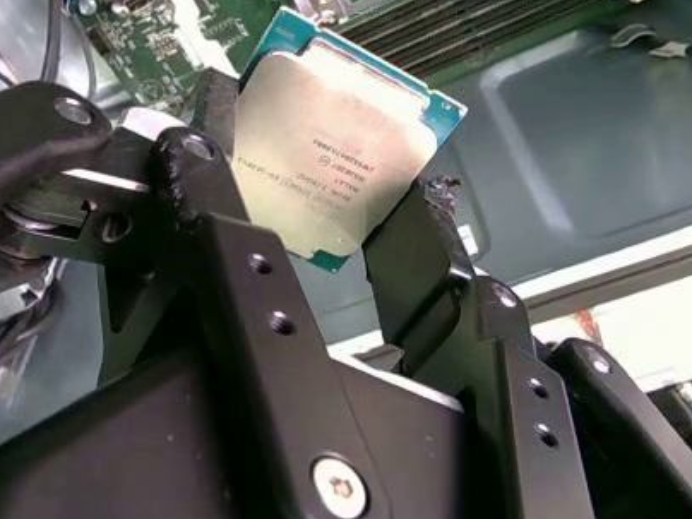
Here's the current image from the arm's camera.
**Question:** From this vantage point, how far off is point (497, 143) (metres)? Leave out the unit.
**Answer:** 0.290

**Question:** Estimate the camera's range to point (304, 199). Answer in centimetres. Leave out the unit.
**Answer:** 15.0

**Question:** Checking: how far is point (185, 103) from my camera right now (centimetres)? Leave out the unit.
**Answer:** 30.7

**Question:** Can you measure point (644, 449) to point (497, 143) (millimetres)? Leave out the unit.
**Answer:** 202

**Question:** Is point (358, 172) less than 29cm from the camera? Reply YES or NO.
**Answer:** YES.

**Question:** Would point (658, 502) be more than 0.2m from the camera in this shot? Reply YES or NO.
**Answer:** NO.

